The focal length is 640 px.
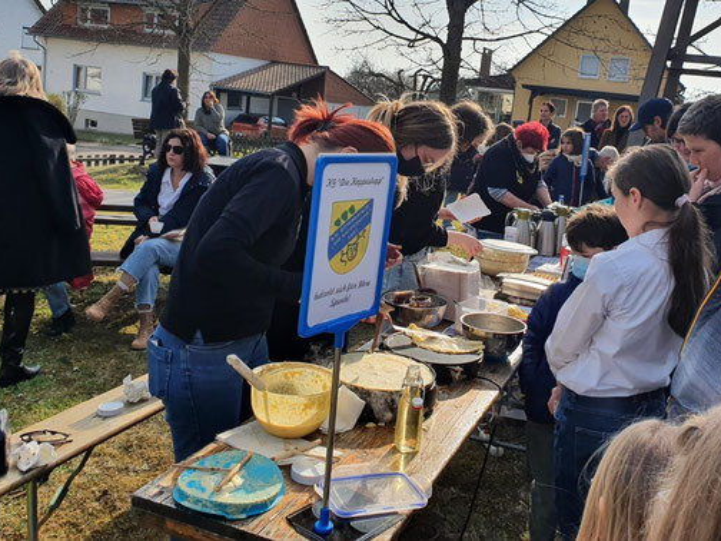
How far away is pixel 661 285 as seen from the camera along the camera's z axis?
80.1 inches

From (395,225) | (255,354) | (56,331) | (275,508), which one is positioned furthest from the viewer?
(56,331)

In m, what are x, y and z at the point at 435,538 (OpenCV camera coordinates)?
(0.35, 1.25, 2.96)

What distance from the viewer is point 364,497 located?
1.64m

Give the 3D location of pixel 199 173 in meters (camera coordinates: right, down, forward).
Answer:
(-1.29, -0.78, 5.24)

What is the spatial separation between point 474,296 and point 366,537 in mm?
1830

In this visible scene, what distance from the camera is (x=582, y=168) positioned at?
6.07 metres

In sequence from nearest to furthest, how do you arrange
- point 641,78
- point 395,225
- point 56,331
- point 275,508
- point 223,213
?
point 275,508 < point 223,213 < point 395,225 < point 56,331 < point 641,78

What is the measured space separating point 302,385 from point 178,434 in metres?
0.48

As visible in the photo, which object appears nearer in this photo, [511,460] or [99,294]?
[511,460]

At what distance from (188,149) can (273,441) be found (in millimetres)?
3686

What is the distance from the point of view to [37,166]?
371cm

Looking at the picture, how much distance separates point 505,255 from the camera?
159 inches

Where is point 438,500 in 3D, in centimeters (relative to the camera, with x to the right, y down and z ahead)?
(40, 118, 326)

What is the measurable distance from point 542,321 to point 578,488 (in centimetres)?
70

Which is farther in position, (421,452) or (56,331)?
(56,331)

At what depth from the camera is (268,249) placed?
2065mm

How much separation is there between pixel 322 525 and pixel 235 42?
31.5 metres

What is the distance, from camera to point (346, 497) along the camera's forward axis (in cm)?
162

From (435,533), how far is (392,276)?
51.5 inches

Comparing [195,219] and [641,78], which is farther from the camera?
[641,78]

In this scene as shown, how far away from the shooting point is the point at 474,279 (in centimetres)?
322

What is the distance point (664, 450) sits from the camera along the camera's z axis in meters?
0.86
